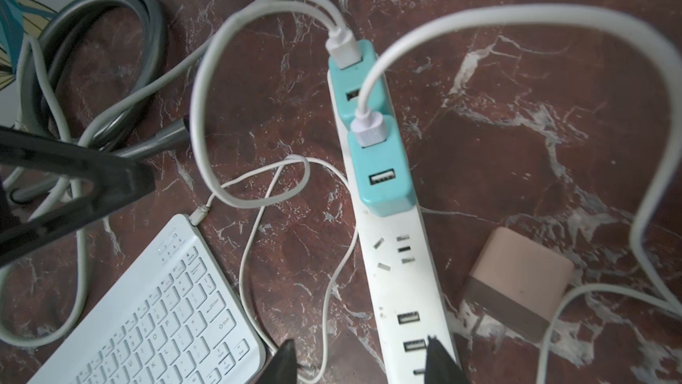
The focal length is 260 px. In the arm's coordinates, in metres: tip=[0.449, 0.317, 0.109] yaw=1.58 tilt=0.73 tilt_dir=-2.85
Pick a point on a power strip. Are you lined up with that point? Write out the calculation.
Power strip: pixel (401, 280)
Going straight down, the gripper lands at: (387, 320)
Offset right in the image ≈ 0.008 m
Offset up in the image ≈ 0.022 m
Image right, in the arm's axes = (cos(yaw), sin(yaw)) = (cos(1.58), sin(1.58)) = (-0.009, 1.000)
Image up, in the arm's axes = (-sin(yaw), cos(yaw)) = (-1.000, -0.009)
Move = offset right × image right + offset up × image up = 0.008 × (-0.009, 1.000) + 0.022 × (-1.000, -0.009) = (-0.022, 0.008) m
Goal = tip + move = (0.449, 0.317) + (-0.022, 0.008) = (0.427, 0.325) m
Distance to move = √((-0.022)² + 0.008²) = 0.023 m
Lined up (within 0.02 m)? 0.023 ≥ 0.02, so no
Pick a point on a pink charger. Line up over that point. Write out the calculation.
Pink charger: pixel (518, 284)
Going straight down, the gripper lands at: (387, 320)
Offset right in the image ≈ 0.070 m
Offset up in the image ≈ 0.020 m
Image right, in the arm's axes = (cos(yaw), sin(yaw)) = (cos(1.58), sin(1.58)) = (-0.009, 1.000)
Image up, in the arm's axes = (-sin(yaw), cos(yaw)) = (-1.000, -0.009)
Move = offset right × image right + offset up × image up = 0.070 × (-0.009, 1.000) + 0.020 × (-1.000, -0.009) = (-0.021, 0.070) m
Goal = tip + move = (0.449, 0.317) + (-0.021, 0.070) = (0.428, 0.387) m
Distance to move = √((-0.021)² + 0.070²) = 0.073 m
Already lined up (within 0.02 m)? 0.073 ≥ 0.02, so no
